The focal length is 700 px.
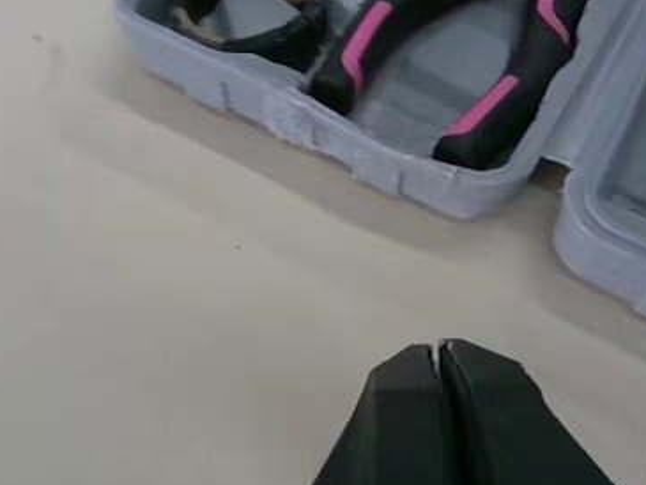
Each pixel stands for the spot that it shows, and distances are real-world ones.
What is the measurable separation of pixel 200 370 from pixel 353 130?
6.3 cm

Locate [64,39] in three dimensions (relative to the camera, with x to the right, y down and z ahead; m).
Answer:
(-0.070, -0.055, 0.202)

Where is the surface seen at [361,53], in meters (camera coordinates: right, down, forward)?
(0.010, -0.047, 0.179)

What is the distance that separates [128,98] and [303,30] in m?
0.05

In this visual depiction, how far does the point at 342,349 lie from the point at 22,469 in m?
0.07

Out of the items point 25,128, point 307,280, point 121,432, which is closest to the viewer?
point 121,432

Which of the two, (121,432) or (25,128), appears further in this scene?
(25,128)

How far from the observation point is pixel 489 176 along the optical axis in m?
0.16

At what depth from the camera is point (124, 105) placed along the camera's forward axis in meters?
0.19

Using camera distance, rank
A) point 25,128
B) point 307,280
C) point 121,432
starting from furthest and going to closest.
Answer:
1. point 25,128
2. point 307,280
3. point 121,432

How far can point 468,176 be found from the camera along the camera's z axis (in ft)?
0.52

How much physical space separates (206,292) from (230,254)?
0.01 meters

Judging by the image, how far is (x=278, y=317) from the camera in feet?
0.51

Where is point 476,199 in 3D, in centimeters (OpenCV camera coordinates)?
(3.5, -1.0, 16.0)

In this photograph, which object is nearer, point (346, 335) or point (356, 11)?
point (346, 335)

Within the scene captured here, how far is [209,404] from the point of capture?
5.65 inches

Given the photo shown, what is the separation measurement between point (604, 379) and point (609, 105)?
7.2 centimetres

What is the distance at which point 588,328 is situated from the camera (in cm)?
15.3

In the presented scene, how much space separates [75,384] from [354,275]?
6.4 centimetres

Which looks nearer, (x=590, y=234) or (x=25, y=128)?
(x=590, y=234)

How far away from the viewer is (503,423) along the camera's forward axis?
2.70 inches

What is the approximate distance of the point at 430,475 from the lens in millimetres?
63

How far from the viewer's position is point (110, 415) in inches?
5.59
